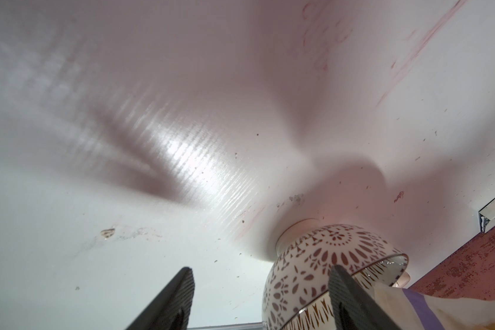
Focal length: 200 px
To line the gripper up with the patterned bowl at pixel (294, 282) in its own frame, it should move 2 centimeters to the right and 2 centimeters down.
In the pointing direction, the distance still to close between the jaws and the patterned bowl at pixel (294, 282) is 1 centimeter.
